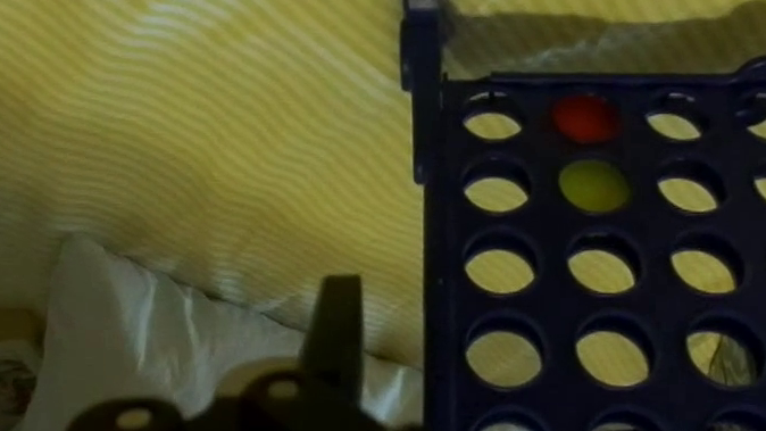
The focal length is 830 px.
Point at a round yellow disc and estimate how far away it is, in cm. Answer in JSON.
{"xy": [594, 188], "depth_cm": 29.0}
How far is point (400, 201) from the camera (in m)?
0.445
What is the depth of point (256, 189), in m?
0.433
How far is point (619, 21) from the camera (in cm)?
33.9
